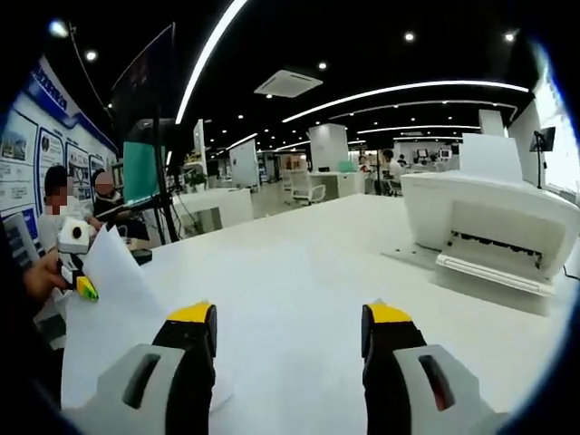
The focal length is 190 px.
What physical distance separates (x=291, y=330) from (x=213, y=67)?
3512mm

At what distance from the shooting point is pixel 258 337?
176 mm

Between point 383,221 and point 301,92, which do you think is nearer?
point 383,221

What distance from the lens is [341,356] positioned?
140 mm

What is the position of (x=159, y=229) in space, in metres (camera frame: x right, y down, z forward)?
(-1.118, 0.081, 1.366)

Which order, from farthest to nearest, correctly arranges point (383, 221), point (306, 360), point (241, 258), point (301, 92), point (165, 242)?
point (301, 92) → point (165, 242) → point (383, 221) → point (241, 258) → point (306, 360)

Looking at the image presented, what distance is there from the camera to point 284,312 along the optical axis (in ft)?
0.70

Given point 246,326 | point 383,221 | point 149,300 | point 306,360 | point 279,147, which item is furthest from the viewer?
point 279,147

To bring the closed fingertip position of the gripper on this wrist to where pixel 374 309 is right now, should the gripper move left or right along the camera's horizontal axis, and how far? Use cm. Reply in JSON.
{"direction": "right", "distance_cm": 3.8}

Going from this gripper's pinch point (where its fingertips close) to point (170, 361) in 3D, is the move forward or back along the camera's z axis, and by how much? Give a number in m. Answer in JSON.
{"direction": "back", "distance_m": 0.085}

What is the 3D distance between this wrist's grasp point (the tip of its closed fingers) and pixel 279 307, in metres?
0.11

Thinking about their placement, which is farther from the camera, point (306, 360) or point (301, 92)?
point (301, 92)

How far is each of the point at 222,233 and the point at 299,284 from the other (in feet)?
1.19

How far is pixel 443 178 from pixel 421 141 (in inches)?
244.56

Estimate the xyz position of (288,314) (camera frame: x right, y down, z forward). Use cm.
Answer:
(-0.1, 11.4, 21.0)

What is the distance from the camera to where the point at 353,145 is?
5178mm

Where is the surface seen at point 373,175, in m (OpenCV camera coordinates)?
(1.776, -0.944, 3.654)

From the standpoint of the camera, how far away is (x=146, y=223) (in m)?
1.44

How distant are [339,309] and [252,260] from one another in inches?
8.20

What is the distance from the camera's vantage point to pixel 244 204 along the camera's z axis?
2.03 m

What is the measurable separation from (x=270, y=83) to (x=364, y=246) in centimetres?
330.9

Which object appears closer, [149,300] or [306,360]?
[306,360]

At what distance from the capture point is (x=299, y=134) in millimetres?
5168

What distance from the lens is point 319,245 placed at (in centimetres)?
40.9

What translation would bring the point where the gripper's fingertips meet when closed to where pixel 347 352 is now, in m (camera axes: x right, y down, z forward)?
(0.044, 0.071, 0.017)

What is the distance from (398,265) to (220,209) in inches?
73.80

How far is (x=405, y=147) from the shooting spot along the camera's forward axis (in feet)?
15.45
